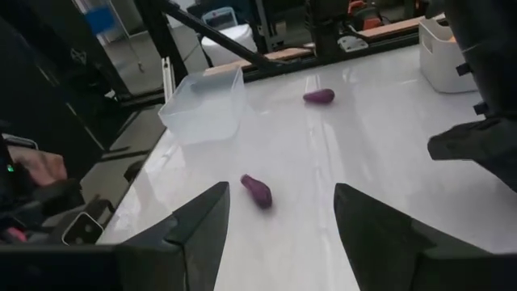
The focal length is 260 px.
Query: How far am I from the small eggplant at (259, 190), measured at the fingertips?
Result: Around 19.6 cm.
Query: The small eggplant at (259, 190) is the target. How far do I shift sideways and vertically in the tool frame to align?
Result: 1.0 cm to the left, then 9.8 cm down.
